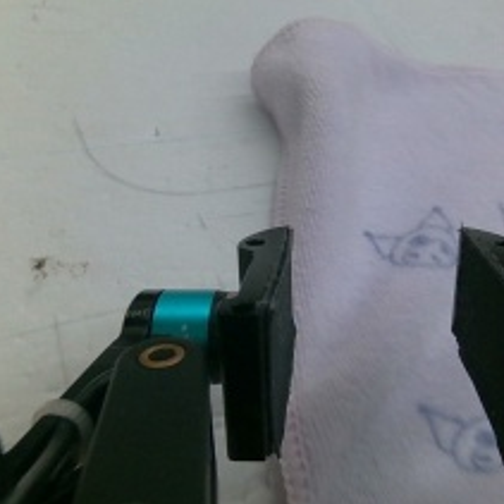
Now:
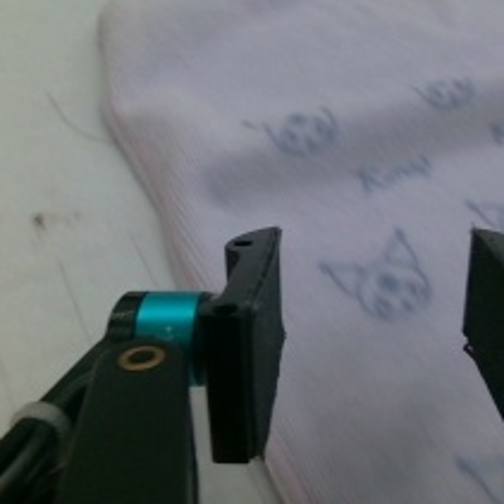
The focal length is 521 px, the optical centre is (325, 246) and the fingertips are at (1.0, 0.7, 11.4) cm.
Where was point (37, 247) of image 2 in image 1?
[31, 295]
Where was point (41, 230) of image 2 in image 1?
[41, 277]
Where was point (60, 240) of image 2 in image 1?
[61, 291]
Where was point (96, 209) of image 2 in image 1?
[108, 261]
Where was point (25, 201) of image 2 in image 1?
[27, 240]
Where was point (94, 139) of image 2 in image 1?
[116, 180]
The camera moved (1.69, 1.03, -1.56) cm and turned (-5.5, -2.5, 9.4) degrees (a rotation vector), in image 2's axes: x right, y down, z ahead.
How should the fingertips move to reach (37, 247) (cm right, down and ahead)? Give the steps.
Match in image 1: (31, 295)
Lens distortion: small
With the camera's turn undone = (31, 295) rotated by (5.5, 2.5, -9.4) degrees = (70, 289)
Parallax in y = 289 − 247 = 42 px
Pixels from centre = 289 − 246 = 43 px
Depth = (focal length × move down − pixels from centre × move ahead) / parallax = (521 × 1.03 − 43 × (-1.56)) / 42 = (536.63 − (-67.08)) / 42 = 603.71 / 42 = 14.4 cm
Right of the camera = (x − centre x) × depth / focal length = (37 − 325) × 14.4 / 521 = -8.0 cm
Down from the camera = (y − centre y) × depth / focal length = (247 − 246) × 14.4 / 521 = 0.0 cm
Offset = (right, down, depth) − fingertips = (-8.0, 0.0, 14.4) − (1.0, 0.7, 11.4) = (-9.0, -0.7, 3.0) cm
Is that point where the fingertips would close? no
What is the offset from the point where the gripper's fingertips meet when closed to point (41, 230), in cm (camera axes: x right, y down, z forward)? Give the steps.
Match in image 1: (41, 277)
Lens distortion: small
With the camera's turn undone = (41, 277) rotated by (5.5, 2.5, -9.4) degrees = (76, 270)
Parallax in y = 270 − 230 = 40 px
Pixels from centre = 270 − 246 = 24 px
Depth = (focal length × move down − pixels from centre × move ahead) / parallax = (521 × 1.03 − 24 × (-1.56)) / 40 = (536.63 − (-37.44)) / 40 = 574.07 / 40 = 14.4 cm
Right of the camera = (x − centre x) × depth / focal length = (41 − 325) × 14.4 / 521 = -7.8 cm
Down from the camera = (y − centre y) × depth / focal length = (230 − 246) × 14.4 / 521 = -0.4 cm
Offset = (right, down, depth) − fingertips = (-7.8, -0.4, 14.4) − (1.0, 0.7, 11.4) = (-8.8, -1.1, 3.0) cm
Is that point where the fingertips would close? no
